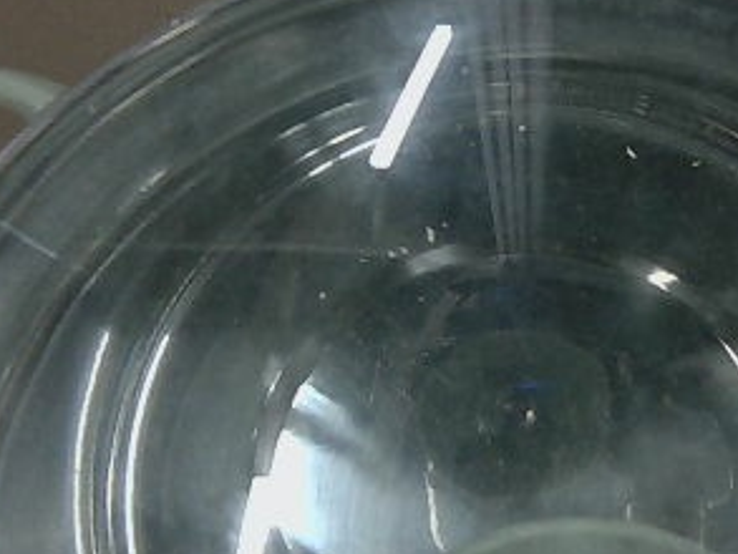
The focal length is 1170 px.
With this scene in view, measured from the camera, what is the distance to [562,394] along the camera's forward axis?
0.263 meters

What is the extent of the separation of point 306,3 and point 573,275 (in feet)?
0.321

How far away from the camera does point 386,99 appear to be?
20.2 centimetres

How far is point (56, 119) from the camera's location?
0.601 feet

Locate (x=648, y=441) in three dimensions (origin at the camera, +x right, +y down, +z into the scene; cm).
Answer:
(6.4, 3.8, 26.5)

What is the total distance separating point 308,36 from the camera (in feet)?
0.611

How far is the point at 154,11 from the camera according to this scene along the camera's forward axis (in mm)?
316

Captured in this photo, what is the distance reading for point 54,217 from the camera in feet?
0.637

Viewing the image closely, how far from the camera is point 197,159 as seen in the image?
0.653 feet

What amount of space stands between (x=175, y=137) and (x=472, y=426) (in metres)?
0.108

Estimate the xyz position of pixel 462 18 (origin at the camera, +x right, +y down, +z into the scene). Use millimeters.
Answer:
(15, -41, 187)

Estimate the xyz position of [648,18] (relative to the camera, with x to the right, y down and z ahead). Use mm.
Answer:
(44, -41, 183)

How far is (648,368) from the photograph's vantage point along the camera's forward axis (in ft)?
0.850

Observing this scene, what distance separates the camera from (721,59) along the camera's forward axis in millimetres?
187
